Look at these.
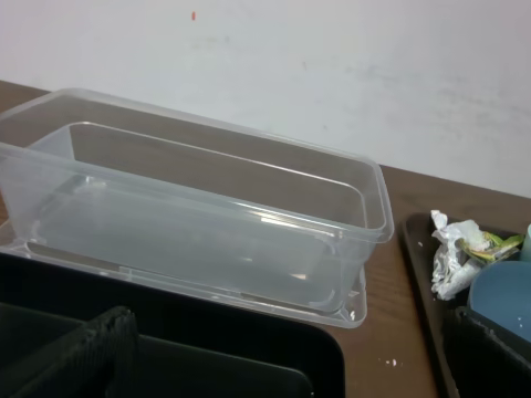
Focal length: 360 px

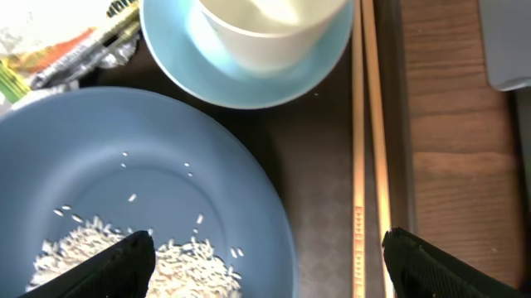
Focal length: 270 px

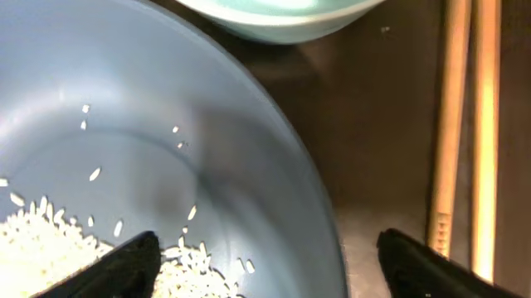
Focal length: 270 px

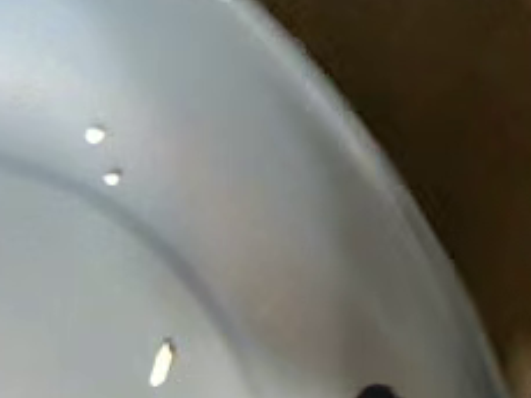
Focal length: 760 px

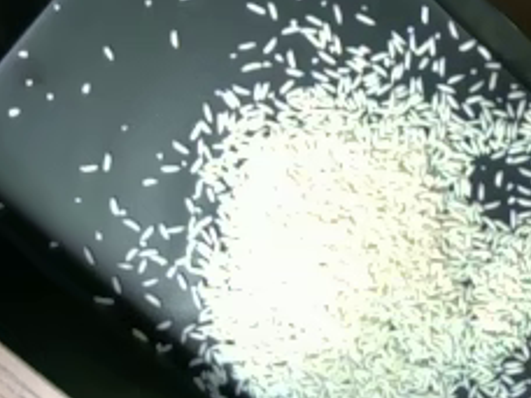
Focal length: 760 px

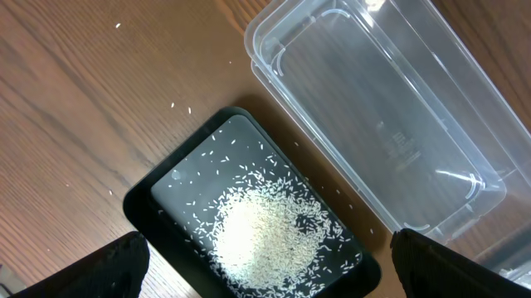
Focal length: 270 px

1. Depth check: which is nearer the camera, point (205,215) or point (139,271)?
Looks like point (139,271).
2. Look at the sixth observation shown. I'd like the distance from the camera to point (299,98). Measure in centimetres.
Close to 32.2 centimetres.
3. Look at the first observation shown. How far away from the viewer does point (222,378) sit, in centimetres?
It's about 24.7 centimetres away.
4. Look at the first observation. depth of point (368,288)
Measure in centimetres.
I'd estimate 34.6 centimetres.
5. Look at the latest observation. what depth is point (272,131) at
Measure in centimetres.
Somewhere near 32.9 centimetres.
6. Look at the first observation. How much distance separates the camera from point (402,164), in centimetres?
Close to 60.4 centimetres.
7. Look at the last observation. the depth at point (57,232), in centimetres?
Around 35.9 centimetres.
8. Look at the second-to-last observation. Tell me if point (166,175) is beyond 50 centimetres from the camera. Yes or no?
no
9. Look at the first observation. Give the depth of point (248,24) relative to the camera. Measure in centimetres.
Estimated at 53.1 centimetres.
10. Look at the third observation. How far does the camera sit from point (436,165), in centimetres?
Somewhere near 11.5 centimetres.
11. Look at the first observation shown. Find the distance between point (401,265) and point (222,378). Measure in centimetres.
~22.9 centimetres
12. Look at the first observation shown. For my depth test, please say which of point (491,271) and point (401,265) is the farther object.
Point (401,265) is further.
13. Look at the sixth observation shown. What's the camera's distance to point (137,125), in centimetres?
33.5 centimetres, roughly.
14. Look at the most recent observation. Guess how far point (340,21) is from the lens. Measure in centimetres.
Maybe 30.9 centimetres.
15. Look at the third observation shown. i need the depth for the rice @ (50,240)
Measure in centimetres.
12.3 centimetres, roughly.
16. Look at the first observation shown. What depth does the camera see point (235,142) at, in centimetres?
Roughly 36.3 centimetres.
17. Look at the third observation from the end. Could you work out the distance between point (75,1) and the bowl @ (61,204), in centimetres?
Straight line: 3.1 centimetres.
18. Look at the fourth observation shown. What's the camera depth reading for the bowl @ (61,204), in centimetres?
The camera is 12.6 centimetres from the bowl @ (61,204).
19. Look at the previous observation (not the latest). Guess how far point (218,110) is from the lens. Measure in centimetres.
Approximately 27.7 centimetres.
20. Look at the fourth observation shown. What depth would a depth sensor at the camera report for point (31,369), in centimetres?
I'd estimate 12.9 centimetres.
